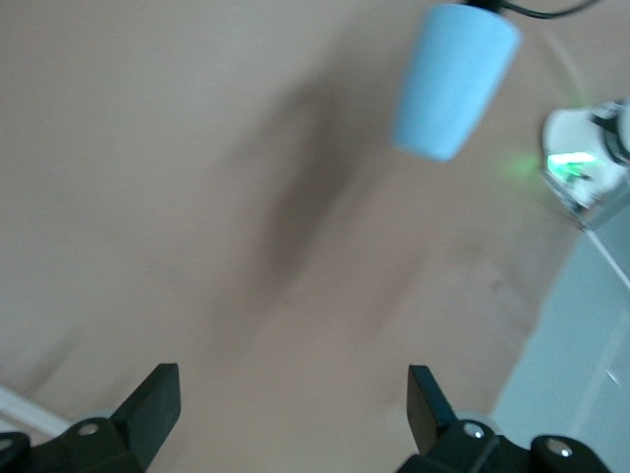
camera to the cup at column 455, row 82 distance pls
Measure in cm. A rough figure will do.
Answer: 37 centimeters from the camera.
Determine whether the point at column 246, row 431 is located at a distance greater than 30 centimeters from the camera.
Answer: Yes
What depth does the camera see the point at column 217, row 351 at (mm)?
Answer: It's 560 millimeters away.
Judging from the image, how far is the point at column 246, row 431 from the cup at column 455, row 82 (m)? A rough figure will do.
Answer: Estimated: 0.54 meters.
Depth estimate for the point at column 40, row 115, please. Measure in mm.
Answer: The depth is 469 millimeters.
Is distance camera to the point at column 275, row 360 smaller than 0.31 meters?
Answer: No
